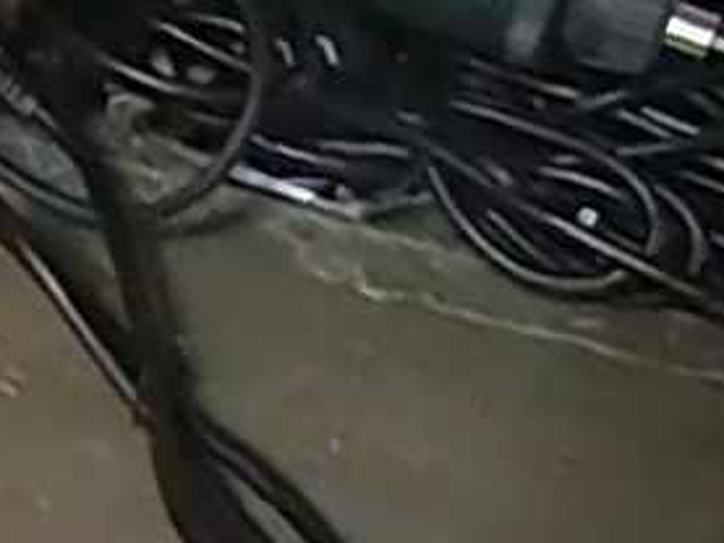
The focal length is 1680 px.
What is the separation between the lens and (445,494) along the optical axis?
385mm

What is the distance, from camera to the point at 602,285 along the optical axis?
43.1cm

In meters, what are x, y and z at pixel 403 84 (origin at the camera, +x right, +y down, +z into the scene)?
(0.011, -0.048, 0.426)

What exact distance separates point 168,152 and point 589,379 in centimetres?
13.1

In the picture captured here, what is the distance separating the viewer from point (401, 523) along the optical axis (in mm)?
378

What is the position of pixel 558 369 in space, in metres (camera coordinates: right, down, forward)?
(0.048, 0.024, 0.421)

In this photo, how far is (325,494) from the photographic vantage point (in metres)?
0.381

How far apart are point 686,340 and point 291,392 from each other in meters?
0.102

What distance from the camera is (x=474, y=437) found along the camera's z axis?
1.308 feet

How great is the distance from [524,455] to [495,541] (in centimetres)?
2.8

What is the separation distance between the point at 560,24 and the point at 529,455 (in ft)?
0.336

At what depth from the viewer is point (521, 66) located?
413 millimetres

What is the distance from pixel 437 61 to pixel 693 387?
4.03 inches

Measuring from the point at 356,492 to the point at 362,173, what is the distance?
0.091 m

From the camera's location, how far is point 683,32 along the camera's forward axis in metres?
0.410

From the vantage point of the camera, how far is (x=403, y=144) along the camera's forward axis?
42.3cm

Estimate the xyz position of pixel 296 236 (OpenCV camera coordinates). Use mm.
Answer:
(-17, -9, 445)
